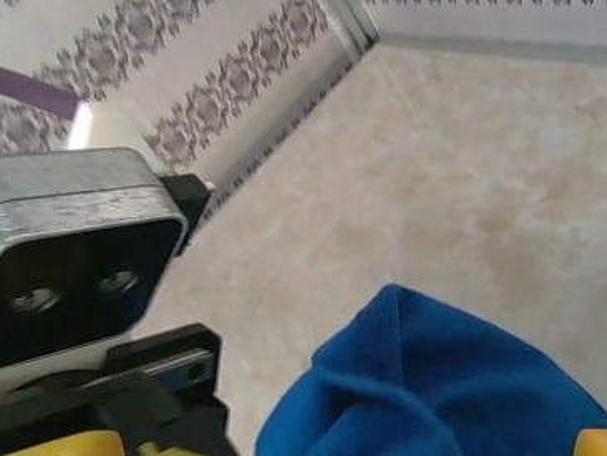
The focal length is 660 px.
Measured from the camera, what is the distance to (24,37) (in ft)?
2.29

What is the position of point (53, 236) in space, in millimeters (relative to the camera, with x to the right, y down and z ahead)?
(-45, 1, 122)

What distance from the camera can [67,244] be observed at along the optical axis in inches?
4.96

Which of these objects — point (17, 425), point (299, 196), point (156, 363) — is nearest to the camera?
point (17, 425)

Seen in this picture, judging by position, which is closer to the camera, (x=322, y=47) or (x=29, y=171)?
(x=29, y=171)

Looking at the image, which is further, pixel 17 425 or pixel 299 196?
pixel 299 196

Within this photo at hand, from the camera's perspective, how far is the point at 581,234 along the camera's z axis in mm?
495

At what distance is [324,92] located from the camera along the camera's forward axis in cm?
87.7

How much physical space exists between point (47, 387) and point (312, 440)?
0.07m

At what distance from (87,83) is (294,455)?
0.69 metres

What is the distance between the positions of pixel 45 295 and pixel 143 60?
690mm

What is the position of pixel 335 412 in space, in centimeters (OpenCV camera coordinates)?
(0.7, 4.0, 14.2)

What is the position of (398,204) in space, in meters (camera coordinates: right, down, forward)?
(0.093, -0.023, 0.632)

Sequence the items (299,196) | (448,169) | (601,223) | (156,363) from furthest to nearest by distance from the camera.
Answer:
1. (299,196)
2. (448,169)
3. (601,223)
4. (156,363)

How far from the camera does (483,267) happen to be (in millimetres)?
525

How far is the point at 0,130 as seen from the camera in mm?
711

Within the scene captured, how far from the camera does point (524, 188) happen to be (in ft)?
1.83

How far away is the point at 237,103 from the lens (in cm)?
86.3

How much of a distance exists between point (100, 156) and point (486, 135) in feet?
1.79

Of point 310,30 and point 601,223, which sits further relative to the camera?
point 310,30

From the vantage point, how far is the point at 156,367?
19.3 cm

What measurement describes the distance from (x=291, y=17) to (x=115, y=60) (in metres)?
0.25

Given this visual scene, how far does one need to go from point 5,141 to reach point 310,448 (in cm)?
67.6
